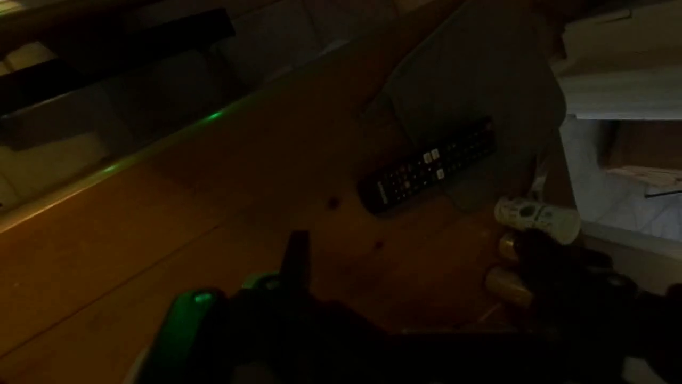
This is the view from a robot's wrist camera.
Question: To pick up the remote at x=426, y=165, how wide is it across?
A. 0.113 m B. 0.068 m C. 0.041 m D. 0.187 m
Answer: C. 0.041 m

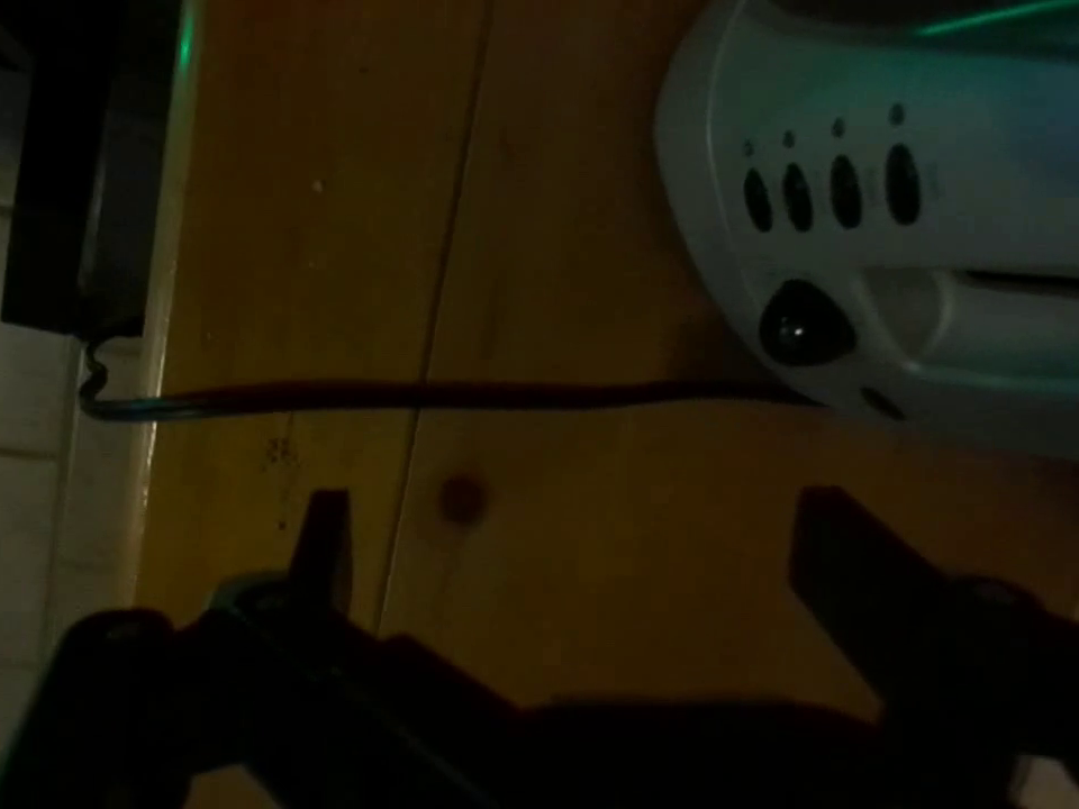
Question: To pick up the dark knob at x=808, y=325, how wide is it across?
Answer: 0.023 m

